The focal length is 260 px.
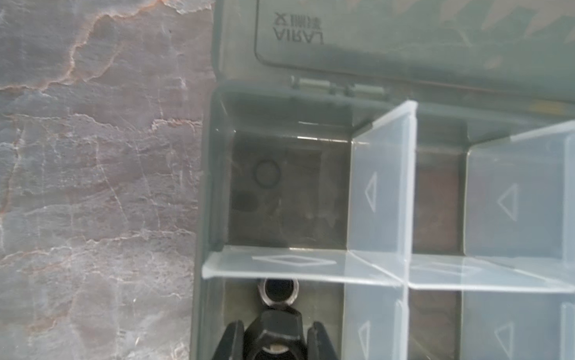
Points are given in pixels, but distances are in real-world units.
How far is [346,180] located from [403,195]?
5.5 cm

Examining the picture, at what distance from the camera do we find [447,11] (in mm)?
172

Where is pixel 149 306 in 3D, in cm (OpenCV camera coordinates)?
(-7.4, 6.3, 13.3)

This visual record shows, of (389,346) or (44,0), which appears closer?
(389,346)

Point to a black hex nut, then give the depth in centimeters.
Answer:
[274, 353], 8.5 centimeters

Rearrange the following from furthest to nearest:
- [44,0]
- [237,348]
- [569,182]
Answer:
[44,0]
[569,182]
[237,348]

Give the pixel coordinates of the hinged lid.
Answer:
(422, 25)

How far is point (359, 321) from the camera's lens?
126 millimetres

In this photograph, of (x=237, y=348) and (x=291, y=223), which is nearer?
(x=237, y=348)

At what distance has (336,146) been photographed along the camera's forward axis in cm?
15.2

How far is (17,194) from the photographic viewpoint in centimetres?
12.6

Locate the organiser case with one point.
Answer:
(210, 191)

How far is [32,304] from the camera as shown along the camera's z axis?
0.124m

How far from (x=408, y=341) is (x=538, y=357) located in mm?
55

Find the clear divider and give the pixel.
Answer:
[299,265]

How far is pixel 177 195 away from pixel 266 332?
0.283 ft

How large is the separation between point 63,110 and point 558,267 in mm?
240

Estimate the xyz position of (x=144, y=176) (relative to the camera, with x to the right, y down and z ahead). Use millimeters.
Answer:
(-78, -2, 137)

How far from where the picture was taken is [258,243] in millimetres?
142

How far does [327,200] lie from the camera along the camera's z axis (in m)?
0.150

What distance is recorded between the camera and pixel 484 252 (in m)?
0.146
